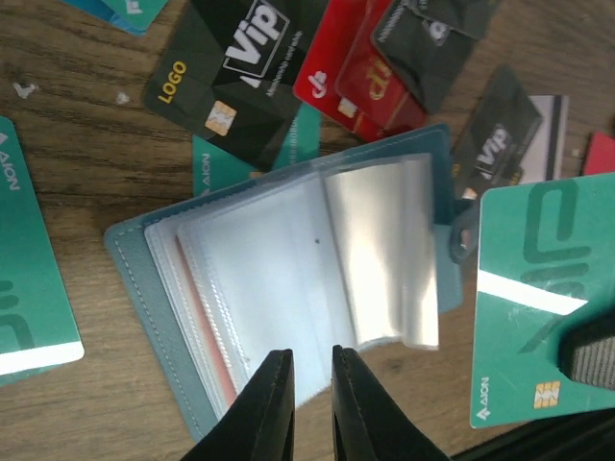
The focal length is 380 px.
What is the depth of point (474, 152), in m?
0.21
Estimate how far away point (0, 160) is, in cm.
11.4
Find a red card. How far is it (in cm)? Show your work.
Pixel: (368, 82)
Edges: (359, 30), (391, 133)
Apparent size = √((391 − 359)² + (133 − 30)²) = 108 px
True size ≈ 4.8 cm
Distance from the camera = focal length × true size ÷ apparent size = 380 × 4.8 ÷ 108 = 16.9 cm
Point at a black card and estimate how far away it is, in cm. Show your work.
Pixel: (225, 76)
Edges: (177, 27), (292, 84)
Apparent size = √((292 − 177)² + (84 − 27)²) = 128 px
True size ≈ 4.7 cm
Distance from the camera = focal length × true size ÷ apparent size = 380 × 4.7 ÷ 128 = 14.0 cm
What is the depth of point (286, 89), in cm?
15.3
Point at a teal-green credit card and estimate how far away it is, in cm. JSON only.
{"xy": [218, 170], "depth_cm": 14.7}
